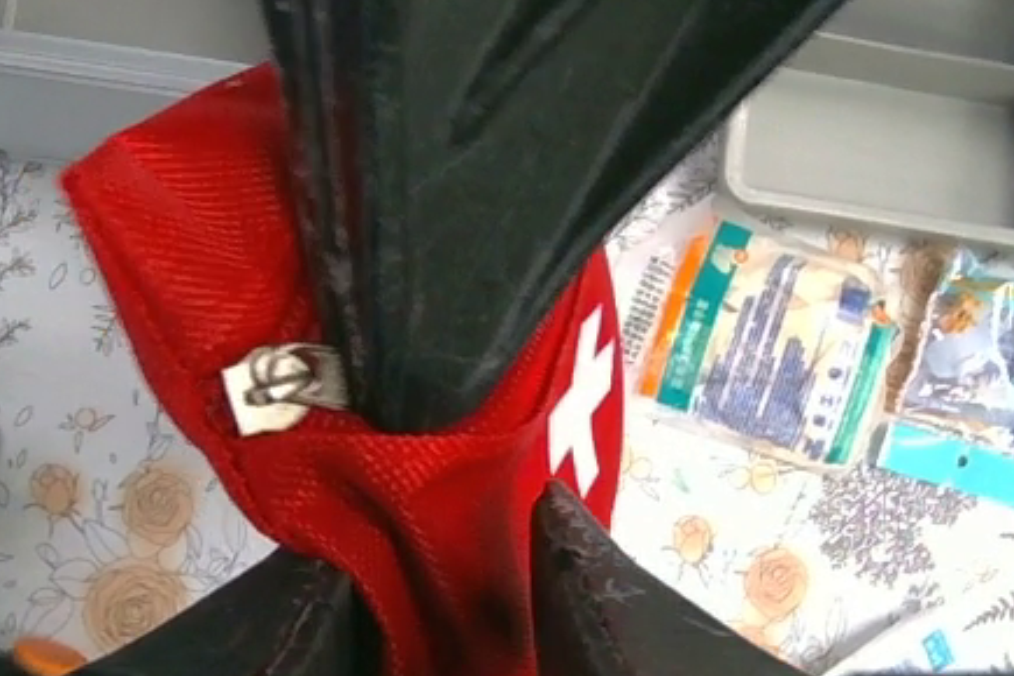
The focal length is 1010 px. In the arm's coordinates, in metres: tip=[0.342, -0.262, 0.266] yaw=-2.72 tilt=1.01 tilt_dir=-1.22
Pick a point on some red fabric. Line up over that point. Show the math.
Red fabric: pixel (402, 507)
Spot straight below the gripper: (451, 502)
Offset right in the image ~ -0.010 m
Offset up in the image ~ 0.000 m
Image right, in the arm's axes = (cos(yaw), sin(yaw)) = (cos(-2.72), sin(-2.72)) = (-0.912, -0.409)
Image up, in the arm's axes = (-sin(yaw), cos(yaw)) = (0.409, -0.912)
Move = offset right * image right + offset up * image up = -0.010 * (-0.912, -0.409) + 0.000 * (0.409, -0.912) = (0.009, 0.004) m
Goal = tip + move = (0.342, -0.262) + (0.009, 0.004) = (0.351, -0.258) m
Distance to move = sqrt(0.009**2 + 0.004**2) = 0.010 m
Already lined up (within 0.02 m)? 0.010 < 0.02, so yes
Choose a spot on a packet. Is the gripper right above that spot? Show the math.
Packet: pixel (761, 329)
Spot straight below the gripper: (451, 502)
Offset right in the image ~ 0.151 m
Offset up in the image ~ 0.073 m
Image right, in the arm's axes = (cos(yaw), sin(yaw)) = (cos(-2.72), sin(-2.72)) = (-0.912, -0.409)
Image up, in the arm's axes = (-sin(yaw), cos(yaw)) = (0.409, -0.912)
Move = offset right * image right + offset up * image up = 0.151 * (-0.912, -0.409) + 0.073 * (0.409, -0.912) = (-0.108, -0.128) m
Goal = tip + move = (0.342, -0.262) + (-0.108, -0.128) = (0.234, -0.390) m
Distance to move = sqrt((-0.108)**2 + (-0.128)**2) = 0.167 m
Lined up (within 0.02 m)? 0.167 >= 0.02, so no
